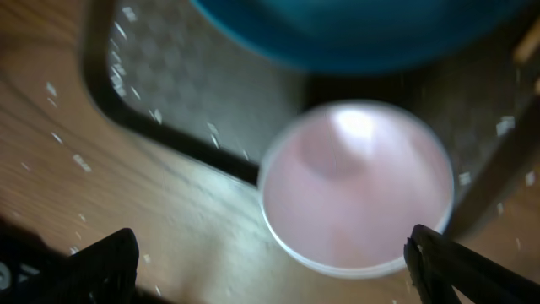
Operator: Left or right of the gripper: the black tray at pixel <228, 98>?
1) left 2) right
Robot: 1) left
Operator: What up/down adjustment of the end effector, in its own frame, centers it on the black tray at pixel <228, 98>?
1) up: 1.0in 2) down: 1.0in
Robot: 1) up: 1.0in
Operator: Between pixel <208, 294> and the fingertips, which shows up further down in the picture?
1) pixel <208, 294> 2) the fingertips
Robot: 1) pixel <208, 294>
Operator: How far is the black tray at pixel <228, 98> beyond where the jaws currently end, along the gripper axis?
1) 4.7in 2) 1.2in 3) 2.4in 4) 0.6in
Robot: 1) 4.7in
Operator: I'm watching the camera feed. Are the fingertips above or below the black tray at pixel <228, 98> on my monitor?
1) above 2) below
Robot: 2) below
